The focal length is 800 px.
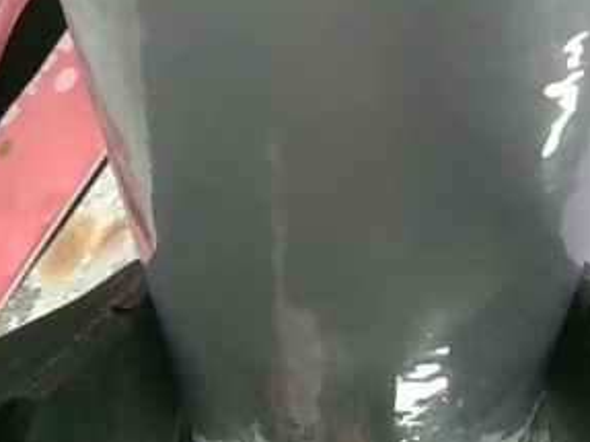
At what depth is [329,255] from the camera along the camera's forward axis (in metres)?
0.086

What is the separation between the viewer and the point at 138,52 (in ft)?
0.247

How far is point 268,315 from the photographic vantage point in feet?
0.313

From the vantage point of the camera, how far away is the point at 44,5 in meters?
0.316

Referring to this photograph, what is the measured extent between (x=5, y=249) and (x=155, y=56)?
33.2cm

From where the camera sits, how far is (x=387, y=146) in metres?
0.075

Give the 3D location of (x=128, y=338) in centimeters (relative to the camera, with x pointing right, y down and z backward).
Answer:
(-2.1, 1.5, -10.8)

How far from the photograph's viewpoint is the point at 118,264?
20.73 inches

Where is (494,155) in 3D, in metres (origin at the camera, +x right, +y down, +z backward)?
(0.020, -0.006, -0.077)

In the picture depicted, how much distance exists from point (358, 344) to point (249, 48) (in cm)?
4.2

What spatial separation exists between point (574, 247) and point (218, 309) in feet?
0.146

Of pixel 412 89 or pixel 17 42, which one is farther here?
pixel 17 42

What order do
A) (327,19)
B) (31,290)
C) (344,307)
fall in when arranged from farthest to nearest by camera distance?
(31,290)
(344,307)
(327,19)

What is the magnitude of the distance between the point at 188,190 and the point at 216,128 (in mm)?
12

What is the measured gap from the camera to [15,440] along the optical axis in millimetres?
76

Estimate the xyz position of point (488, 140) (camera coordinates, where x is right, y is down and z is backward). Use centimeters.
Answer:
(1.9, -0.8, -7.5)

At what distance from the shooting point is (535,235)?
89 mm

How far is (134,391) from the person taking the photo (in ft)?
0.366

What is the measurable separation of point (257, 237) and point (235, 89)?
20 mm

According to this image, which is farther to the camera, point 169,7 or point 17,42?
point 17,42

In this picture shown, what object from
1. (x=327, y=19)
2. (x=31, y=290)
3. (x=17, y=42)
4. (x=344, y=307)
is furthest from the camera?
(x=31, y=290)
